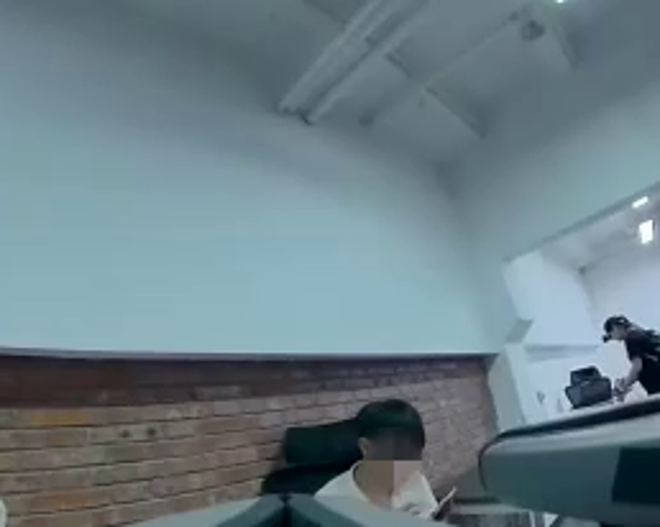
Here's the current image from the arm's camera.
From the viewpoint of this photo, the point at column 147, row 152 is 1.4 meters away.
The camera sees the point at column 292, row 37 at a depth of 2.1 meters.
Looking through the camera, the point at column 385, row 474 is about 1.0 meters away.
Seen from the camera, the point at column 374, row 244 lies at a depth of 2.2 meters.
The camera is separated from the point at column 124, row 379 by 1.1 meters.
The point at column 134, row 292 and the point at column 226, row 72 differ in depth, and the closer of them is the point at column 134, row 292.
